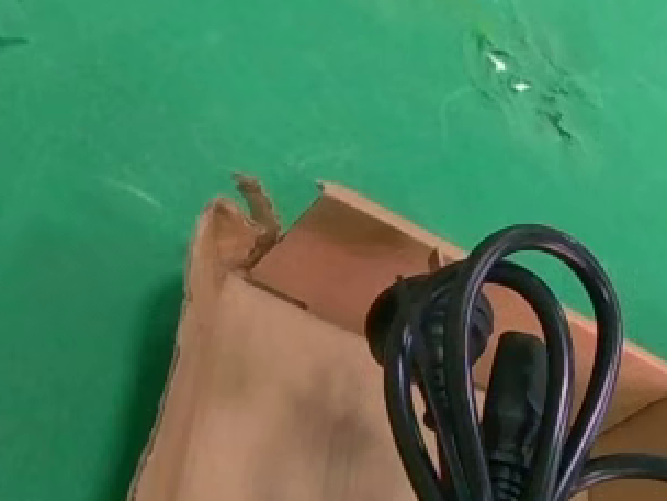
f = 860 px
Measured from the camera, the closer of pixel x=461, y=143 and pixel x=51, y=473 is pixel x=51, y=473.
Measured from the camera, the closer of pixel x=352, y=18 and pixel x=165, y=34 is pixel x=165, y=34.
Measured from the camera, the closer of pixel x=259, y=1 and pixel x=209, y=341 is pixel x=209, y=341.
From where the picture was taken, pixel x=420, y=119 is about 40 centimeters away.
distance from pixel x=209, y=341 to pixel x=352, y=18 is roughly 19 centimeters
